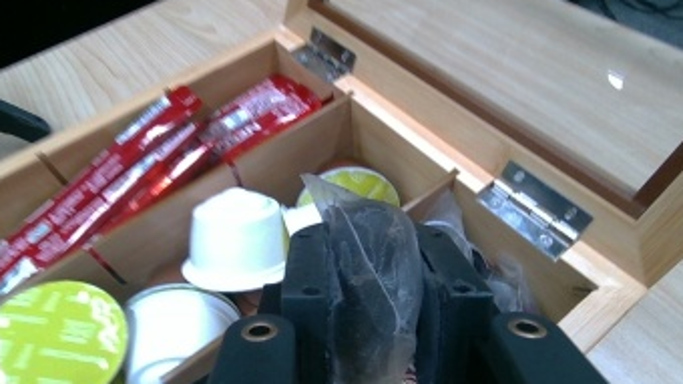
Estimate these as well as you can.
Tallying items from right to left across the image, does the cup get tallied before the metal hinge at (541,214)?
No
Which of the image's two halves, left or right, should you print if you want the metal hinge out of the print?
Left
